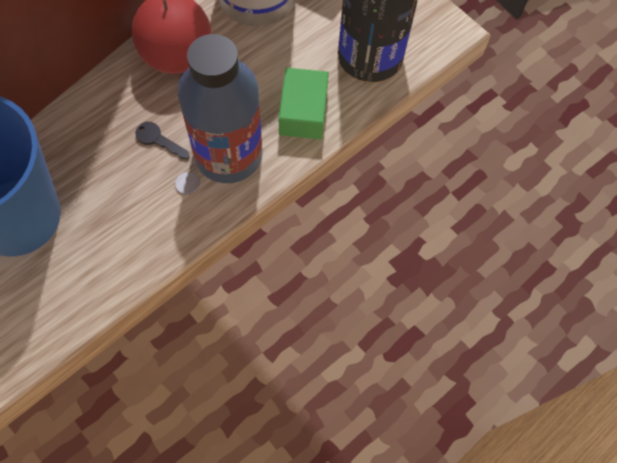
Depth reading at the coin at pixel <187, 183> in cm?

51.6

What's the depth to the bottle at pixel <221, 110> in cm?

43.8

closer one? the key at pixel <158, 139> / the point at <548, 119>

key at pixel <158, 139>

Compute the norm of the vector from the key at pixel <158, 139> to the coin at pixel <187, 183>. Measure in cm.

4.4

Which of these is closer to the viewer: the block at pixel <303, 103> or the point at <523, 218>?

block at pixel <303, 103>

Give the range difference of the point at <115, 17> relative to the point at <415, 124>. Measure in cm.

-99.7

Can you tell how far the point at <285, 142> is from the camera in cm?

53.4

